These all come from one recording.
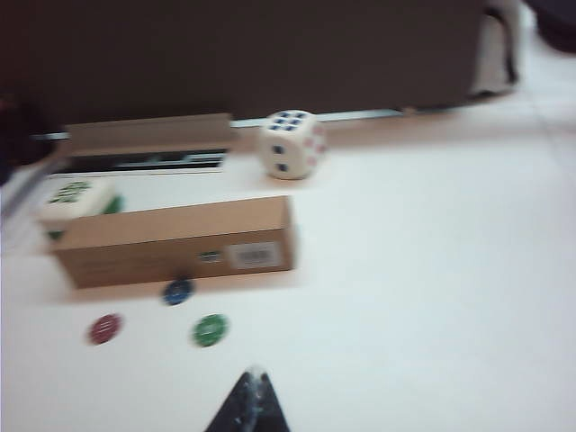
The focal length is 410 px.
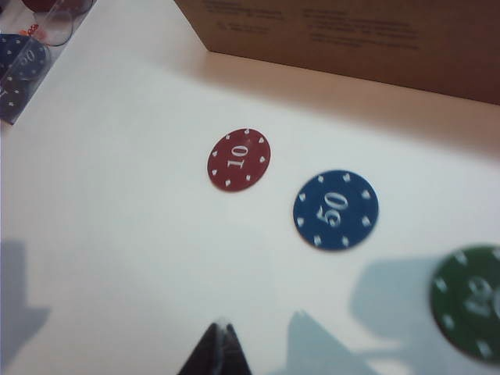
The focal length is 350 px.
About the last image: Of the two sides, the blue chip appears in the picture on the right.
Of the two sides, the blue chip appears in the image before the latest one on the left.
